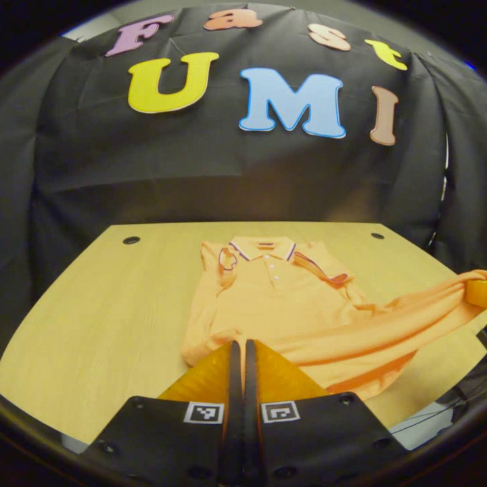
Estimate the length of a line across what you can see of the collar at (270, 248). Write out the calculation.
Actual size ≈ 16.7 cm
Endpoints: (234, 248), (294, 248)
Size in the image = 294 - 234 = 60 px
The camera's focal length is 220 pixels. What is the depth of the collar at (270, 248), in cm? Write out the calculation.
Depth = focal length · actual size / size in the image = 220 · 16.7 / 60 = 61.2 cm
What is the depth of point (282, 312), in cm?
37.4
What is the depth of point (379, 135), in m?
0.648
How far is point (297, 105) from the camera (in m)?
0.617
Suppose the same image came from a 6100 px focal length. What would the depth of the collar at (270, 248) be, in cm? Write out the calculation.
Depth = focal length · actual size / size in the image = 6100 · 16.7 / 60 = 1697.8 cm
